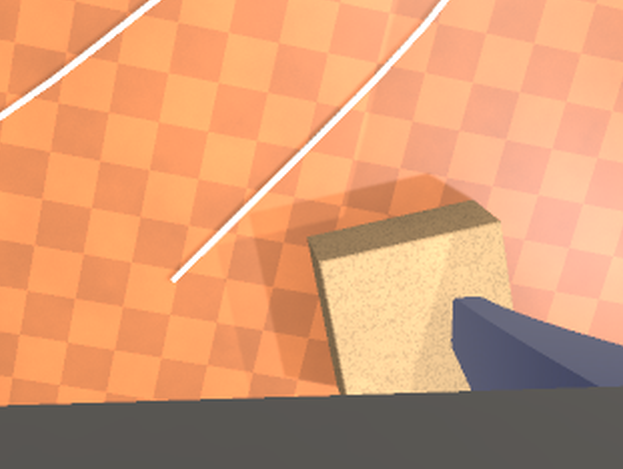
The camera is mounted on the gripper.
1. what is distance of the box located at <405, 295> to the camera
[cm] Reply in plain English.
Looking through the camera, the box located at <405, 295> is about 38.2 cm away.
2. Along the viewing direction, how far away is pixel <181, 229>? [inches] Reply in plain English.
The estimated depth of pixel <181, 229> from the camera is 15.4 in.
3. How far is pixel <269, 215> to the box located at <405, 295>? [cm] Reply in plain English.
Taking depth into account, pixel <269, 215> and the box located at <405, 295> are 7.7 cm apart.
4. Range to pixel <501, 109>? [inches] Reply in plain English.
Seen from the camera, pixel <501, 109> lies at a depth of 15.6 in.
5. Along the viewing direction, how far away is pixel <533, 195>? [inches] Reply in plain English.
Pixel <533, 195> sits 16.4 in from the camera.
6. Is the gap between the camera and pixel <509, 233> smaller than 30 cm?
no
